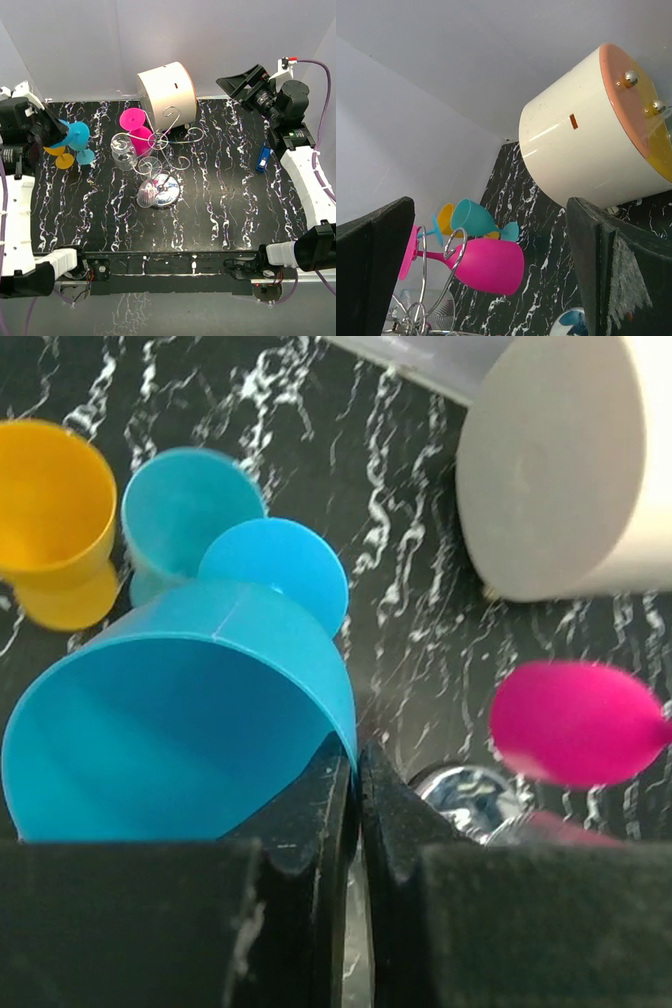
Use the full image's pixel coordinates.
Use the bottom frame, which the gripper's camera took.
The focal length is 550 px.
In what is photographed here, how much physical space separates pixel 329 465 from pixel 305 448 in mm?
28

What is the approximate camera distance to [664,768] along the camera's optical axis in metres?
0.640

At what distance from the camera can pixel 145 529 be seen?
36.8 centimetres

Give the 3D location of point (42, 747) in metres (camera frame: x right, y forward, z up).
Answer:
(-0.073, 0.138, -0.019)

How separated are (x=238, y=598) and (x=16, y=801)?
0.072 meters

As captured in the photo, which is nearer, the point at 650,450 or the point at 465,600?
the point at 650,450

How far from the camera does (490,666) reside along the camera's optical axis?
578 millimetres

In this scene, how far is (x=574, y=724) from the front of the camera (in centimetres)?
32.2

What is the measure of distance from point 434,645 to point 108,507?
33.7 cm

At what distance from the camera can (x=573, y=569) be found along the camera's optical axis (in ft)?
1.422

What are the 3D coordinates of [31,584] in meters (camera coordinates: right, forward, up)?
(-0.177, 0.325, 0.051)

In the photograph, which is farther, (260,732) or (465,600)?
(465,600)

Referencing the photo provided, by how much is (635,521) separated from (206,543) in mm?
311

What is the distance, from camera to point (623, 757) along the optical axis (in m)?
0.311

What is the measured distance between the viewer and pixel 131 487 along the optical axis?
0.320 meters

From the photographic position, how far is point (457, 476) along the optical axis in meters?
0.575

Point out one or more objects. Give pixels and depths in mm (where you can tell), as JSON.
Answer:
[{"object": "pink wine glass", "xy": [576, 727]}, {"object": "orange cup", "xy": [29, 504], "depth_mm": 332}, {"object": "blue wine glass", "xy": [178, 715]}, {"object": "teal cup", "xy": [184, 496], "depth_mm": 370}]
